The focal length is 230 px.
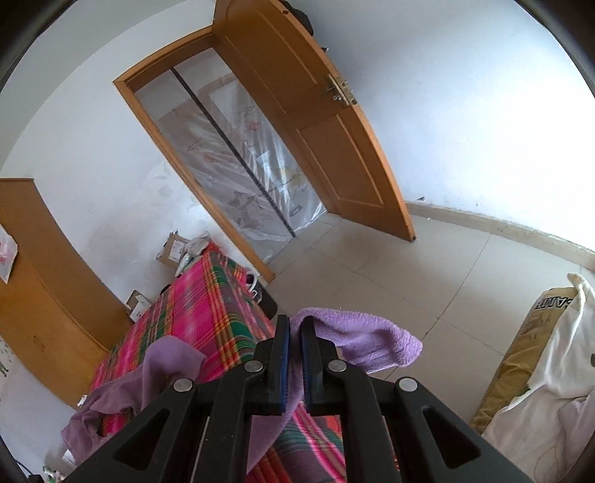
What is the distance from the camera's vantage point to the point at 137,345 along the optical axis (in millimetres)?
485

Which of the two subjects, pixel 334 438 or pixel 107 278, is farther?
pixel 107 278

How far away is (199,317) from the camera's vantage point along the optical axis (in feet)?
1.286

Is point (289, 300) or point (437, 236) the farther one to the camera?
point (289, 300)

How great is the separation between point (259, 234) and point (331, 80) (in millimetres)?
1396

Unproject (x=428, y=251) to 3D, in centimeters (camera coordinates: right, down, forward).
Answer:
(72.7, -5.2, 108.9)

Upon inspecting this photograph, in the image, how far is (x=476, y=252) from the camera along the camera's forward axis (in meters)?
0.876

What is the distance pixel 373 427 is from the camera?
4.7cm

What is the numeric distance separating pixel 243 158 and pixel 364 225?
109.9cm

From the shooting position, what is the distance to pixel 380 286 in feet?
3.709

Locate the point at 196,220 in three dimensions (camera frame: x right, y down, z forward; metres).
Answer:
(-0.667, -0.275, 1.437)

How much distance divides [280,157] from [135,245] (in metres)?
1.368

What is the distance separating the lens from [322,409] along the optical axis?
0.063m

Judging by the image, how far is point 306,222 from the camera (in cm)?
212.5

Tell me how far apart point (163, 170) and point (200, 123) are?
1.813 feet

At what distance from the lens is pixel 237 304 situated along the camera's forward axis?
392mm

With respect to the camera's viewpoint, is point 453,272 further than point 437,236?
No

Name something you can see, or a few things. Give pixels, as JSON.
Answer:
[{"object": "wooden cabinet", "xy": [41, 290]}]
